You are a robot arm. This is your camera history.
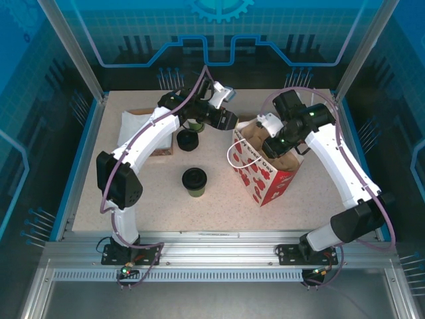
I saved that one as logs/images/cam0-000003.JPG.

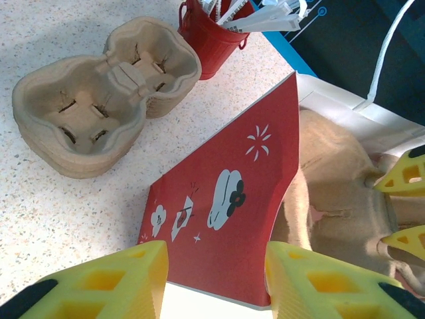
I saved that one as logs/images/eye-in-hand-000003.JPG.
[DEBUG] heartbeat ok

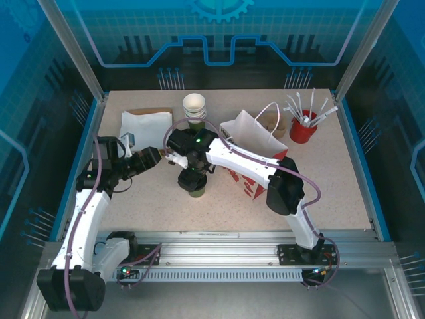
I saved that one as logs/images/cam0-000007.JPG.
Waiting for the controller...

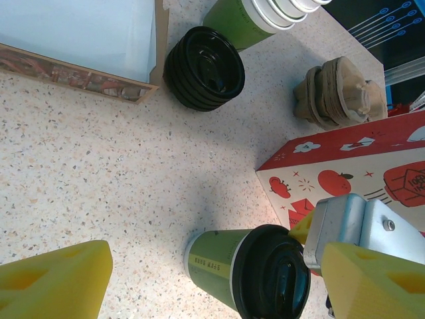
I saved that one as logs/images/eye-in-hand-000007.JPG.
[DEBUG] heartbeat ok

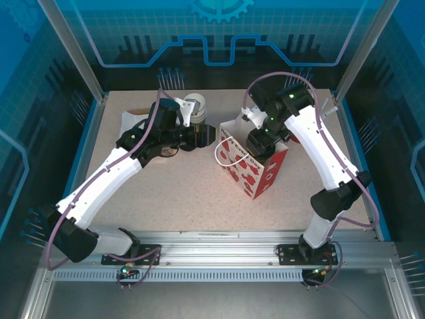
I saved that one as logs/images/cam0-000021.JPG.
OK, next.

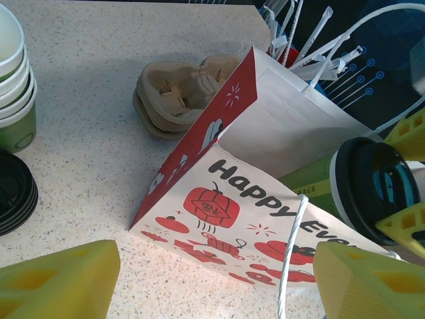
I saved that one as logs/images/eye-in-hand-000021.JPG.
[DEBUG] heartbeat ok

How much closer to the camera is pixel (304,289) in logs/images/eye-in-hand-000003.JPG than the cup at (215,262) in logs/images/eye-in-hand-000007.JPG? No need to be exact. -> 7 inches
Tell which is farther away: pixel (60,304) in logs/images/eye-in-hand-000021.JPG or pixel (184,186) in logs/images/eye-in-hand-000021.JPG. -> pixel (184,186) in logs/images/eye-in-hand-000021.JPG
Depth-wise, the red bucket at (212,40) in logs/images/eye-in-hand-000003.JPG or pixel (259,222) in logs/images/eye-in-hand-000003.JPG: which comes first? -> pixel (259,222) in logs/images/eye-in-hand-000003.JPG
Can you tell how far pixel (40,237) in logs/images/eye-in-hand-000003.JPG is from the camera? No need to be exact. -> approx. 11 inches
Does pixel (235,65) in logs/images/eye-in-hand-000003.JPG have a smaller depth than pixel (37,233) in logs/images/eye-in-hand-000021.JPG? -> no
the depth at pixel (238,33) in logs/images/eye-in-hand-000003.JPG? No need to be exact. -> approx. 14 inches
